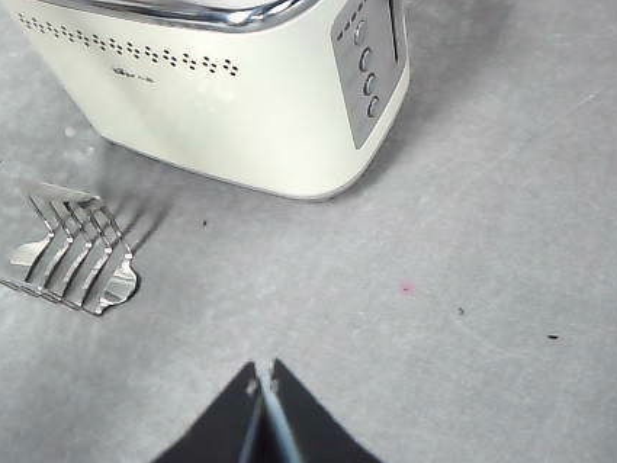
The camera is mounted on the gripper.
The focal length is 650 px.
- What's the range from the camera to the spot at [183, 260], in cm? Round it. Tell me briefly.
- The estimated depth of the spot at [183, 260] from the camera is 48cm.
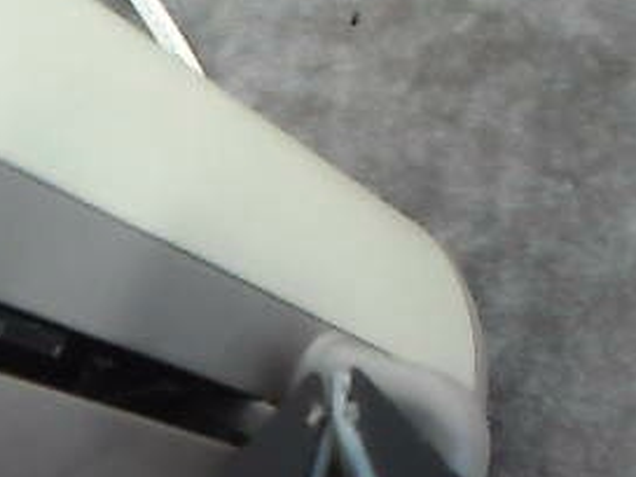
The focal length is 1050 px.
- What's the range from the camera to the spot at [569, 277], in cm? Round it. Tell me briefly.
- The estimated depth of the spot at [569, 277] from the camera is 21cm.
